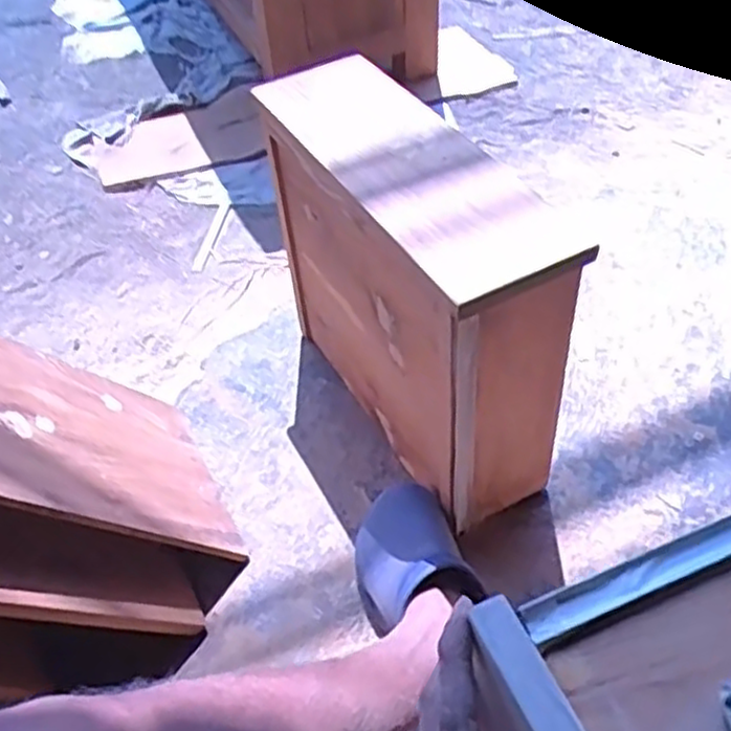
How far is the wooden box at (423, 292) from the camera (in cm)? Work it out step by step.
Edges: (256, 89), (549, 478)
Real span ~ 54.0 cm
Span in pixels = sqrt((549 - 256)**2 + (478 - 89)**2) = 487 px
Focal length ~ 780 px
Distance from the camera = focal length * real span / span in pixels = 780 * 54.0 / 487 = 86.5 cm
